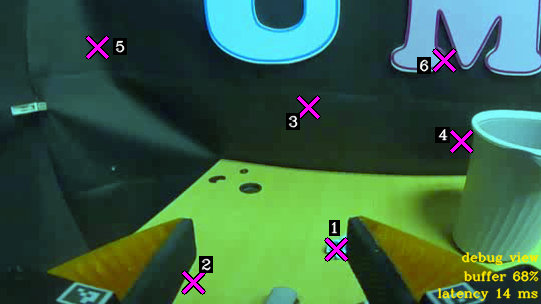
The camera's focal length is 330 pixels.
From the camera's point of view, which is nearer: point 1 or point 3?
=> Point 1
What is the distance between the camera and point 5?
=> 70.5cm
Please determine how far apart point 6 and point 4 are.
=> 22.2cm
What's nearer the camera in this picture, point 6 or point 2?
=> Point 2
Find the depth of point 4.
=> 65.0cm
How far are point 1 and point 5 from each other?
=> 76.0cm
